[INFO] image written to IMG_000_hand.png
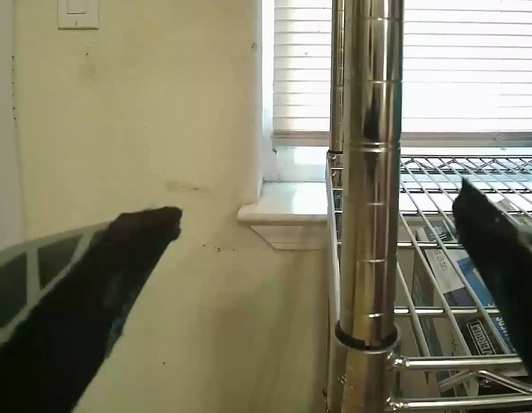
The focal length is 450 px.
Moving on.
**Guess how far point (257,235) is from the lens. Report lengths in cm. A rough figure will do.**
74

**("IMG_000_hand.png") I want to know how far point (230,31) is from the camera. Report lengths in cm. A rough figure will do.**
65

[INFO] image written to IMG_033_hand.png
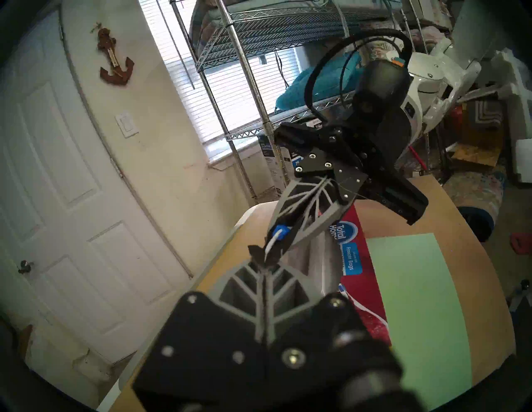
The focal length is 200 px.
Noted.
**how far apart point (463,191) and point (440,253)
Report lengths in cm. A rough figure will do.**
152

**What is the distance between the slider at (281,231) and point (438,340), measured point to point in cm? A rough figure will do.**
20

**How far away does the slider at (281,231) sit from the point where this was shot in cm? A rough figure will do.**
14

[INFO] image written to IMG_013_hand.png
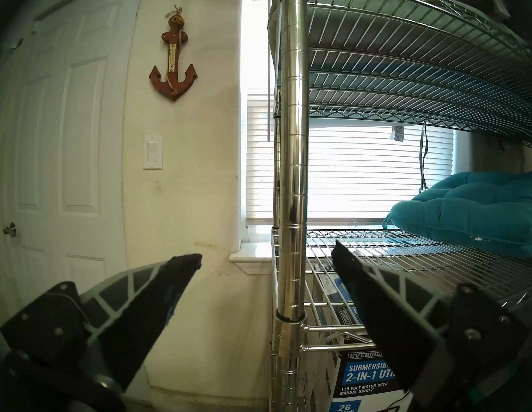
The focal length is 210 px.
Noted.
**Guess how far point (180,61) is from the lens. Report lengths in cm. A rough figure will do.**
64

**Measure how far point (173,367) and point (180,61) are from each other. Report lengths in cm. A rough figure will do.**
114

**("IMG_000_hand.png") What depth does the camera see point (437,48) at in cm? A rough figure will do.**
69

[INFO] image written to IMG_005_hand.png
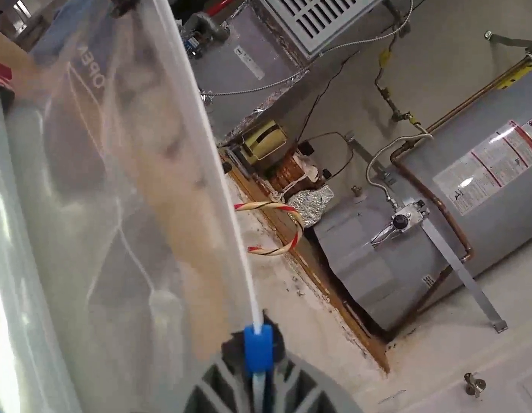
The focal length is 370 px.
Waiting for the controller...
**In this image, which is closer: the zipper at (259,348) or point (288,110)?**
zipper at (259,348)

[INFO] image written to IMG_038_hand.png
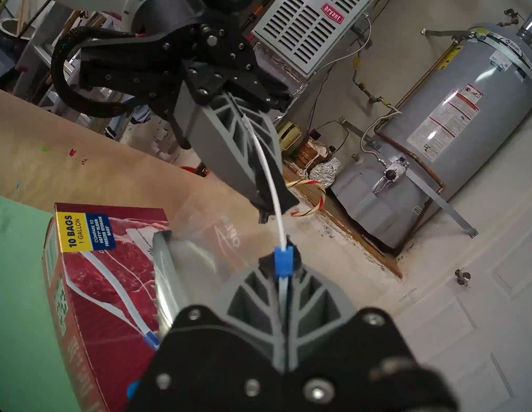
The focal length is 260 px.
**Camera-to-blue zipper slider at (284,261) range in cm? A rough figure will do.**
11

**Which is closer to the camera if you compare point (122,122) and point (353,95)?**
point (122,122)

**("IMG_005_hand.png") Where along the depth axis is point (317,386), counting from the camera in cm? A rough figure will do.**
9

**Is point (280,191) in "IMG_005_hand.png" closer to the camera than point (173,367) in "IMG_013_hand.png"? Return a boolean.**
False

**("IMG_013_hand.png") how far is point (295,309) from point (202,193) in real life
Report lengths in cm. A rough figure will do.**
58

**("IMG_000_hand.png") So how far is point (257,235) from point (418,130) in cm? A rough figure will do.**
33

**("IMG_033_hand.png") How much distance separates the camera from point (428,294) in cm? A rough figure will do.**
21

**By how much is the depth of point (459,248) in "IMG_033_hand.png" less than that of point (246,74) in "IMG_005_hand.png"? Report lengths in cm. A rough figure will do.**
121

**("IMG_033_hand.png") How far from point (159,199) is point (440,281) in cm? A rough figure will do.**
110

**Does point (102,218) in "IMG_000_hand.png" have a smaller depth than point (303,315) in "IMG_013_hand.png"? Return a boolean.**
False

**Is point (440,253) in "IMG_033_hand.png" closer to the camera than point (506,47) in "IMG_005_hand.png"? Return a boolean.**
True

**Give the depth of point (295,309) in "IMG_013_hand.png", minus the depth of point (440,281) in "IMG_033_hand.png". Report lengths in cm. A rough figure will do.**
-3

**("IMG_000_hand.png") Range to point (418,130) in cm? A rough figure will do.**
75

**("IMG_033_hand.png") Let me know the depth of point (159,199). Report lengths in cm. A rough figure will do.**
101

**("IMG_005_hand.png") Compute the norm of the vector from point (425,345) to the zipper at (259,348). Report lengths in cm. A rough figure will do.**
159

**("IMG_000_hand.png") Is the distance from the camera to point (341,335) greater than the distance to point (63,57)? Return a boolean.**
False

